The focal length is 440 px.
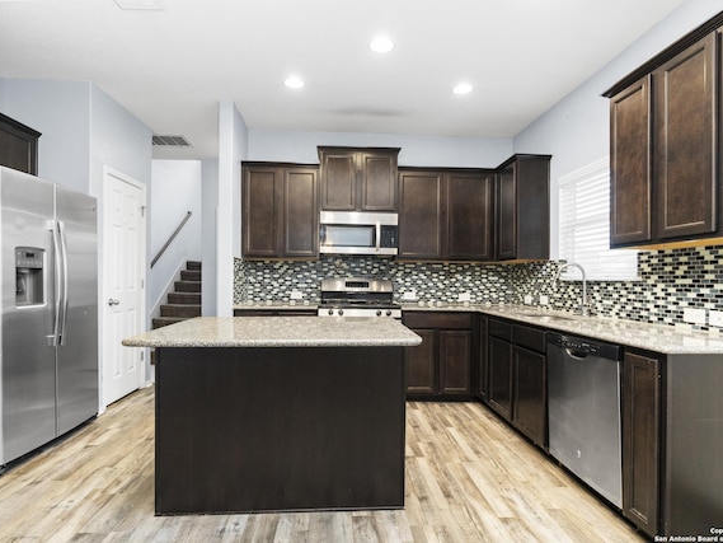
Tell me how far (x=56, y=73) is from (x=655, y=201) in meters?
4.37

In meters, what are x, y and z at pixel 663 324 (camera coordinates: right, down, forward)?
(1.88, 0.33, 2.78)

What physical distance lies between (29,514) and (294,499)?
4.38ft

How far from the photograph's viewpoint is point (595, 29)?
9.56ft

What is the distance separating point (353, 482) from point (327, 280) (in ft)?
9.38

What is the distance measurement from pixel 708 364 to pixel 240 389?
2123 mm

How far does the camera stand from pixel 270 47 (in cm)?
316

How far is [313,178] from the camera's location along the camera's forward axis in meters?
4.68

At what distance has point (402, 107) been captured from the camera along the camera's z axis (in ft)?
14.1

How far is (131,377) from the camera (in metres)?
4.48

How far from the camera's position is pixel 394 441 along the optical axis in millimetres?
2297

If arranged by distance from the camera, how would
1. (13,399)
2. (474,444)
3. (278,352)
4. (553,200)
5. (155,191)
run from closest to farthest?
(278,352) < (13,399) < (474,444) < (553,200) < (155,191)

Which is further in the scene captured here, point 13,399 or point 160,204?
point 160,204

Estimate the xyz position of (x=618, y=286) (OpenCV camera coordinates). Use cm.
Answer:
(185, 11, 322)

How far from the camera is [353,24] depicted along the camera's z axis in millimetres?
2867

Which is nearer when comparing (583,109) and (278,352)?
(278,352)

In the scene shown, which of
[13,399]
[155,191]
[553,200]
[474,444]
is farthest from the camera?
[155,191]

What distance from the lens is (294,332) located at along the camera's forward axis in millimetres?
2235

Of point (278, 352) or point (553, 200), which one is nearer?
point (278, 352)

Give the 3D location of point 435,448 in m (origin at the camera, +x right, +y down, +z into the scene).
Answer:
(0.52, 1.26, 3.17)

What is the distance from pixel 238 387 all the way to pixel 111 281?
8.28 ft

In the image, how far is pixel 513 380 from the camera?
3.51 metres

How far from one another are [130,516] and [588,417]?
2451mm
